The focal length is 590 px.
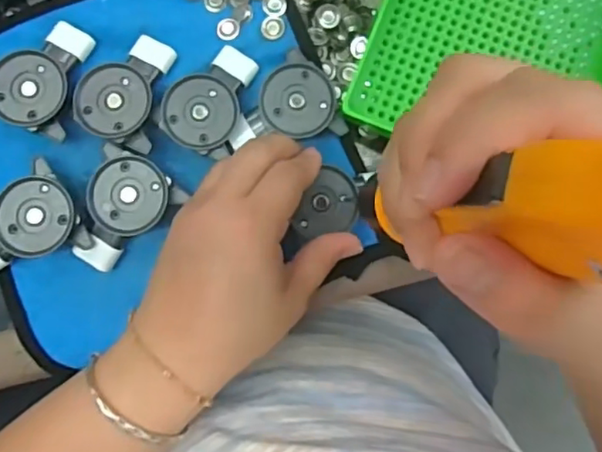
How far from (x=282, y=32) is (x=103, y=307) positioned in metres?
0.190

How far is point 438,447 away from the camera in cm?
35.8

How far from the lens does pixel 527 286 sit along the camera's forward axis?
15.0cm

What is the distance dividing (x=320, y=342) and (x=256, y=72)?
16.7cm

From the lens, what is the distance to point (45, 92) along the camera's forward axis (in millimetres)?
315

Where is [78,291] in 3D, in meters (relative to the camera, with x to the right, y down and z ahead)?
(-0.128, 0.035, 0.339)

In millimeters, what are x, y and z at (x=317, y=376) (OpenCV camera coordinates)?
(8, 81, 353)

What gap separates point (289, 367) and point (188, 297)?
98 mm

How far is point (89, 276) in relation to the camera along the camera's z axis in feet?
1.114

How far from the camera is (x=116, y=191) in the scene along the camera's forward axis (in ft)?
1.054

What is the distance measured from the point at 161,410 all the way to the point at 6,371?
115 millimetres

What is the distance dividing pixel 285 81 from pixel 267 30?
0.040 meters

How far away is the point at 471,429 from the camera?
0.389 meters

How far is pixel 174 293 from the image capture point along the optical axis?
11.03 inches

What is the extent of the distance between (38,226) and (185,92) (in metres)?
0.109

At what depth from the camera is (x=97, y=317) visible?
0.338 meters

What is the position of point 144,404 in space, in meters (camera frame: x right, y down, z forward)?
(-0.071, 0.076, 0.276)

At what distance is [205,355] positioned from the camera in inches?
10.95
